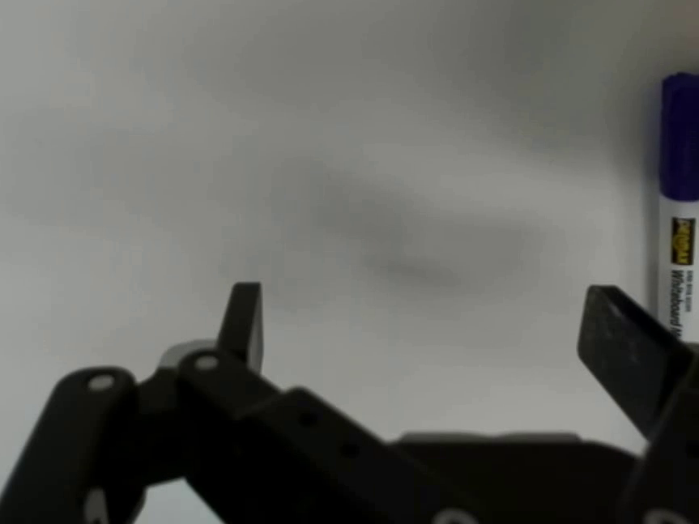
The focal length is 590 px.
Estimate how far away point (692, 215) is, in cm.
18.8
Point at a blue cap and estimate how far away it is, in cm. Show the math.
Pixel: (696, 93)
Edge pixels: (692, 200), (697, 75)
Span in pixels = √((697 − 692)² + (200 − 75)²) = 125 px
Actual span ≈ 3.8 cm
Distance from the camera = focal length × actual span ÷ span in pixels = 590 × 3.8 ÷ 125 = 17.9 cm
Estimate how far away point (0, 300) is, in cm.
24.8
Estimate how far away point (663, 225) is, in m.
0.197
